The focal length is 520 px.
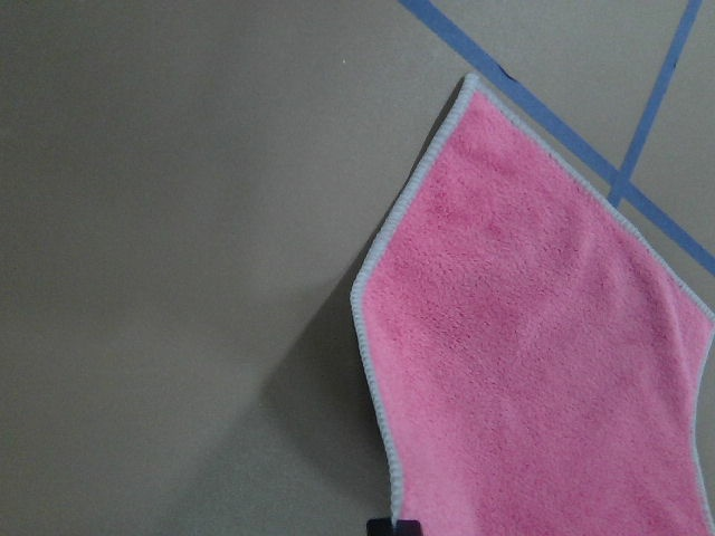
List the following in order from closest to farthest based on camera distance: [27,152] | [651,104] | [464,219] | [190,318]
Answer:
[27,152] < [190,318] < [464,219] < [651,104]

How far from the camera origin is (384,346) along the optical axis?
239 millimetres

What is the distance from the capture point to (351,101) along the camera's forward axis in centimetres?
22.8

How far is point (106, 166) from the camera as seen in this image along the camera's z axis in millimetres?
193

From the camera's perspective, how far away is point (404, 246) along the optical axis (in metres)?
0.242

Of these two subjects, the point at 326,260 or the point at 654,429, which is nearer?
the point at 326,260

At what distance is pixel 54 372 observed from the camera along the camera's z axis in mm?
192

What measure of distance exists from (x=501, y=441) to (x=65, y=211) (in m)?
0.228

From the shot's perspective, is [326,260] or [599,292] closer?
[326,260]

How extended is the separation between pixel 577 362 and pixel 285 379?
168 mm

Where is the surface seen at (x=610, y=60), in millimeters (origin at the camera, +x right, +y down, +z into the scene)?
(140, -116, 286)

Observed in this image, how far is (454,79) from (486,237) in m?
0.078

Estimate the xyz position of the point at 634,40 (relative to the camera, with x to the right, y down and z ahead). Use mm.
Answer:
(156, -130, 292)

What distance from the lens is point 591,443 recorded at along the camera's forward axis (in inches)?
11.80

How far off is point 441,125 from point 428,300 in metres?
0.084

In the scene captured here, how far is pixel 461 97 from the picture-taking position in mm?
247

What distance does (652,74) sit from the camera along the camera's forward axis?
0.986ft

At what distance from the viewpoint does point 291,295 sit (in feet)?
0.739

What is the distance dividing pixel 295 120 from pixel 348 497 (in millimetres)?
174

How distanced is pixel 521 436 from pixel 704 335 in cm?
16.0

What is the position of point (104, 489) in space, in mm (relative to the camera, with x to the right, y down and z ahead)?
(-99, 86, 202)

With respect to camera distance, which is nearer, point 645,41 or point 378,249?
point 378,249

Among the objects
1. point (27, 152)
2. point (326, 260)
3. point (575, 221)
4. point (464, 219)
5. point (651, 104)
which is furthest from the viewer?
point (651, 104)
